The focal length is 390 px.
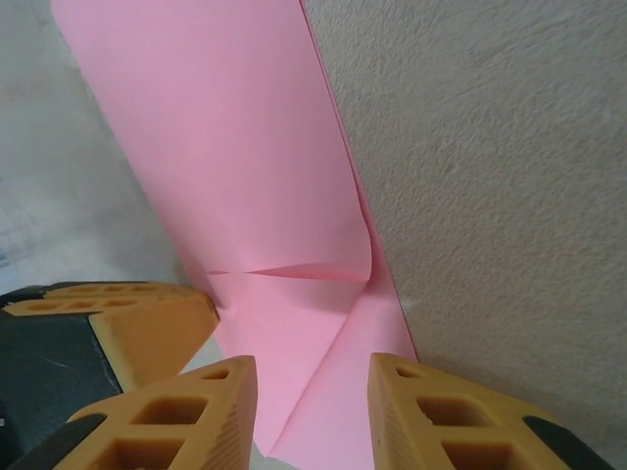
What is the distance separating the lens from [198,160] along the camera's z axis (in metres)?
0.12

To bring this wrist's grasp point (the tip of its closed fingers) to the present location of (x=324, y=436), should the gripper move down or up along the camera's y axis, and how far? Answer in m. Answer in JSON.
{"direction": "down", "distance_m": 0.039}

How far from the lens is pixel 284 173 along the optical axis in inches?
3.85

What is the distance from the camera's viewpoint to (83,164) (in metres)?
0.19

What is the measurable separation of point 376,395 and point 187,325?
0.08 metres

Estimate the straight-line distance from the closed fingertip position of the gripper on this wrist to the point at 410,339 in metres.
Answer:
0.03

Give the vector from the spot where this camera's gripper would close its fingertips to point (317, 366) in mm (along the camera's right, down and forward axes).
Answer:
(1, 9, 29)

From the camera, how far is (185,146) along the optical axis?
0.400ft

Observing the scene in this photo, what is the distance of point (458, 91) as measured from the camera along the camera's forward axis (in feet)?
0.21

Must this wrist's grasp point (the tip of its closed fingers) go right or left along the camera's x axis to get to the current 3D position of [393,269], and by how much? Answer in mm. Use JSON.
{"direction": "right", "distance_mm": 18}

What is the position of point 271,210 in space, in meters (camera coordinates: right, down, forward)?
(-0.011, -0.006, 0.107)

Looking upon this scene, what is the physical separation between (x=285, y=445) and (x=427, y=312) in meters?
0.11

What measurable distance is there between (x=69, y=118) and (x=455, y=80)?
179 millimetres

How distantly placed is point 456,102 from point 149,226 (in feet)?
0.46

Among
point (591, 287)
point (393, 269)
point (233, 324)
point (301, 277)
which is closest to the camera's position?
point (591, 287)

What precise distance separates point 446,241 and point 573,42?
0.04m

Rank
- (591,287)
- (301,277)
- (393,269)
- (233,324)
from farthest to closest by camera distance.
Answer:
(233,324) → (301,277) → (393,269) → (591,287)

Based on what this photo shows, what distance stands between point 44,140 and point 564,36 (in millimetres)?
244

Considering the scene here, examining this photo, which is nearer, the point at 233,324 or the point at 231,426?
the point at 231,426

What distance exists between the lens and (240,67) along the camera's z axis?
93 millimetres

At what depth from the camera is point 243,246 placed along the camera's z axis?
0.12 meters

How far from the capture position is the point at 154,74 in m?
0.12

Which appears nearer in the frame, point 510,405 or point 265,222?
point 510,405

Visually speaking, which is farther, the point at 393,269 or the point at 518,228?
the point at 393,269

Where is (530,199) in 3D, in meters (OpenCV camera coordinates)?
(0.036, -0.005, 0.062)

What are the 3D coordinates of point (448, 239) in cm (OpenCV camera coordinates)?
(2.7, 0.1, 7.5)

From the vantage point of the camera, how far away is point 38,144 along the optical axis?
0.725ft
